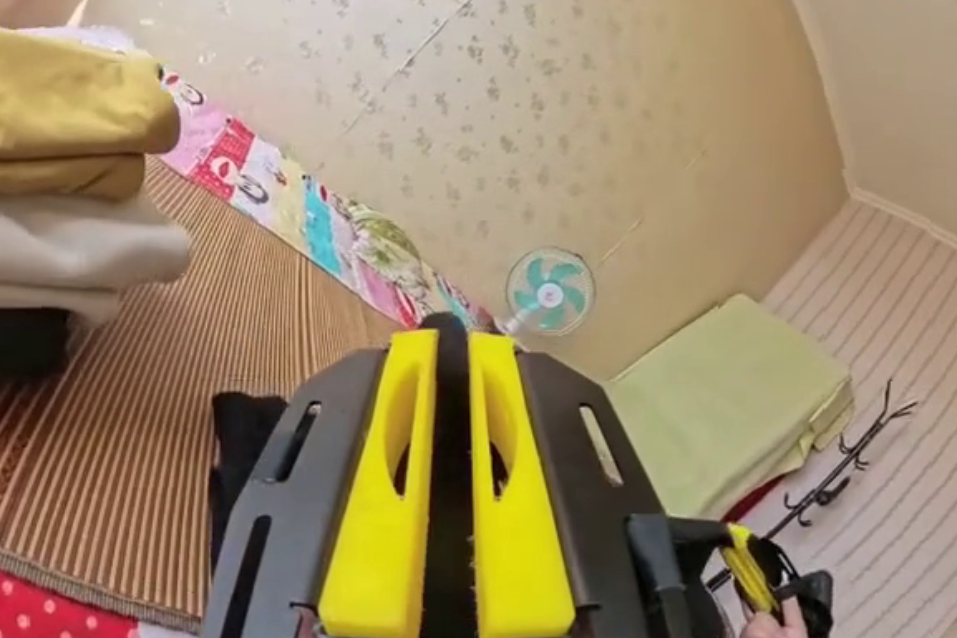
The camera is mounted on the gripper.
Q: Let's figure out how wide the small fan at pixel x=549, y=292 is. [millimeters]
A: ~366 millimeters
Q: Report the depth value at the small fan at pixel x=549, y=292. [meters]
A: ~1.942 meters
